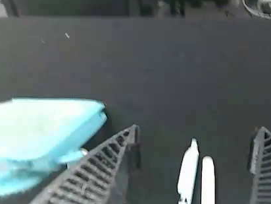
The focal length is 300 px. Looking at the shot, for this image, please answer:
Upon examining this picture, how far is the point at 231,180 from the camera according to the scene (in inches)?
11.45

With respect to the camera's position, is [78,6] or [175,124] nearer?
[175,124]

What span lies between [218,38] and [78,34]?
0.699 ft

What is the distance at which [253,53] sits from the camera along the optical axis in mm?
371

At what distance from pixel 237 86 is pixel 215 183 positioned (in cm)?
12.0

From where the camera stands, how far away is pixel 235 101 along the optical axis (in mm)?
339

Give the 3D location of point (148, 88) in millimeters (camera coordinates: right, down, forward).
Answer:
(17, -17, 376)

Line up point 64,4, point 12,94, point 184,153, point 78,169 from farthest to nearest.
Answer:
point 64,4
point 12,94
point 184,153
point 78,169

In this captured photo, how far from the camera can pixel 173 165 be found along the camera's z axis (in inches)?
12.26

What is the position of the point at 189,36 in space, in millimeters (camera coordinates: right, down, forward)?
(76, -92, 410)

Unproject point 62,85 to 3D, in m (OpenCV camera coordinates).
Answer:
(-0.097, -0.022, 0.407)

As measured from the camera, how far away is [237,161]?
30.0cm

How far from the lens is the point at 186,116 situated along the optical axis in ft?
1.122

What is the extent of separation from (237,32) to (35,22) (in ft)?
1.068

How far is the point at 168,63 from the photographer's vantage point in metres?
0.391

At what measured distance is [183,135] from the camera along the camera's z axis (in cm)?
32.8

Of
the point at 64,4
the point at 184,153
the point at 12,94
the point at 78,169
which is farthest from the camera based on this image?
the point at 64,4

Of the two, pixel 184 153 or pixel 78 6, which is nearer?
pixel 184 153

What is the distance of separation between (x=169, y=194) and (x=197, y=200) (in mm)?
27

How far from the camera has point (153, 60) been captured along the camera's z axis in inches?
15.74

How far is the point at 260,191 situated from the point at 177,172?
8.77 inches

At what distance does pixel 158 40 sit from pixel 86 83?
0.116 m

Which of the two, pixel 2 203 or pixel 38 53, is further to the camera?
pixel 38 53
